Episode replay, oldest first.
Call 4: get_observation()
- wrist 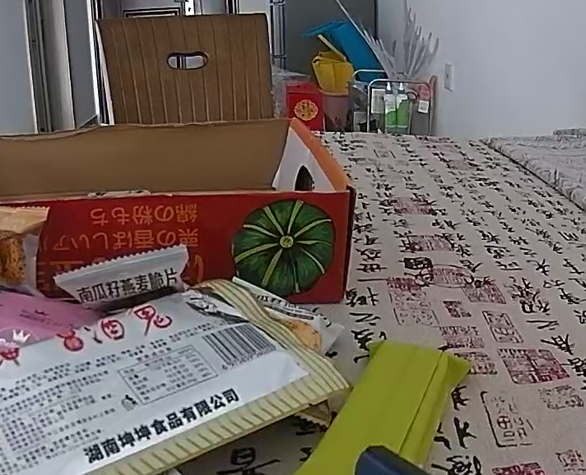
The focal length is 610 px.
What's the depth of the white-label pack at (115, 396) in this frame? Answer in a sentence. Along the camera's viewing axis, the white-label pack at (115, 396) is 21.0 centimeters out.
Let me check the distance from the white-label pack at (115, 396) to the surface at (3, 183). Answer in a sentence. Going straight from the white-label pack at (115, 396) to the surface at (3, 183) covers 39.7 centimeters.
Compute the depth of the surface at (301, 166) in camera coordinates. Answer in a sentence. The picture puts the surface at (301, 166) at a depth of 48.2 centimeters.
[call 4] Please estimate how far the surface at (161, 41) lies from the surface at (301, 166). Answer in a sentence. distance from the surface at (161, 41) to the surface at (301, 166) is roughly 98.5 centimeters
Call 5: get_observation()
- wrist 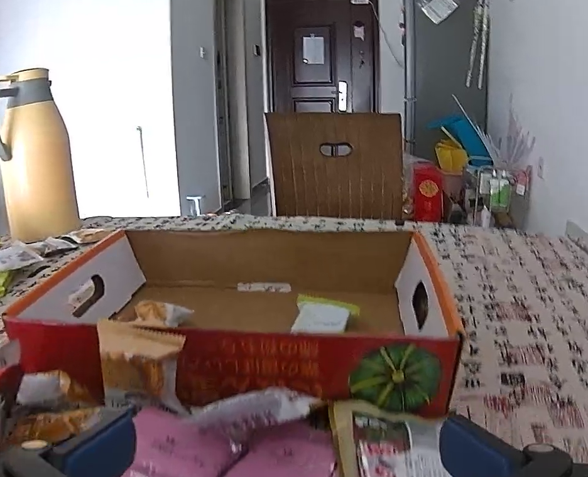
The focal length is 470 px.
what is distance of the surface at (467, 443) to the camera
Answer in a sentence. Along the camera's viewing axis, the surface at (467, 443) is 10.2 centimeters out.
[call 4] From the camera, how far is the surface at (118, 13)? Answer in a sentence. The distance from the camera to the surface at (118, 13) comes out to 462.5 centimeters.
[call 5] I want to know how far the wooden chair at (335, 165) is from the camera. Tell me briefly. The wooden chair at (335, 165) sits 132.5 centimeters from the camera.
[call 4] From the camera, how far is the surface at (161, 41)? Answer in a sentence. Seen from the camera, the surface at (161, 41) lies at a depth of 133.4 centimeters.
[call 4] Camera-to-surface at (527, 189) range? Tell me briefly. The surface at (527, 189) sits 63.9 centimeters from the camera.
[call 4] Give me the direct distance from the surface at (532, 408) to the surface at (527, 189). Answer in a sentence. The 3D distance between the surface at (532, 408) and the surface at (527, 189) comes to 41.3 centimeters.
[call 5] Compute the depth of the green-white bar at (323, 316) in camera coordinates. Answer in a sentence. In camera coordinates, the green-white bar at (323, 316) has a depth of 39.3 centimeters.
